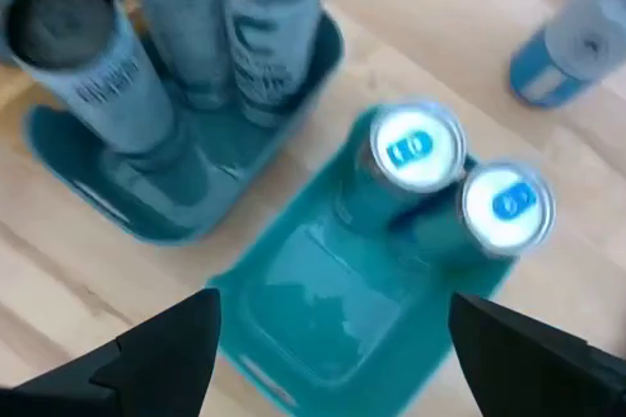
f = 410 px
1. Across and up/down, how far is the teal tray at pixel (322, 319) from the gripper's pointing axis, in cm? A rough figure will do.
1 centimetre to the right, 13 centimetres down
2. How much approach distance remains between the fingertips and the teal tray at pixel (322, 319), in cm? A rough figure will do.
19 centimetres
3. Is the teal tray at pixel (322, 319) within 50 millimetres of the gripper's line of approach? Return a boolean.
False
